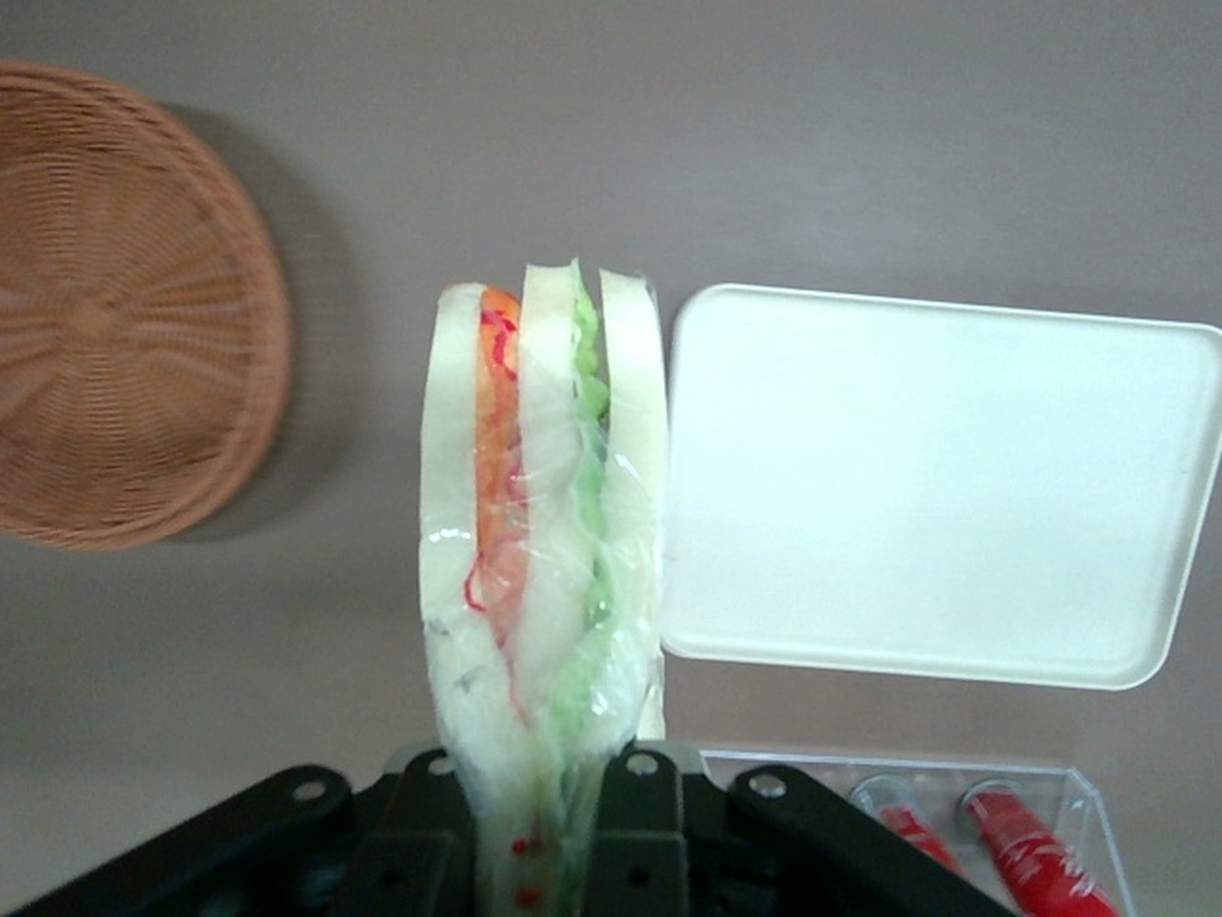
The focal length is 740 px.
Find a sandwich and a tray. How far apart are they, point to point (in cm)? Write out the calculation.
Sandwich: at (545, 574), depth ~ 12.0 cm
Tray: at (938, 478), depth ~ 51.4 cm
Difference in the image plane ~ 23.6 cm
Depth difference = 51.4 - 12.0 = 39.4 cm
Distance = sqrt(difference in the image plane**2 + depth difference**2) = sqrt(23.6**2 + 39.4**2) = 45.9 cm
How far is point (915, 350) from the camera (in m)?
0.496
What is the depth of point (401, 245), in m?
0.488
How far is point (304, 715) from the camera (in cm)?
56.3
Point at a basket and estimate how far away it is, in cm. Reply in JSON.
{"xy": [125, 308], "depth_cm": 48.6}
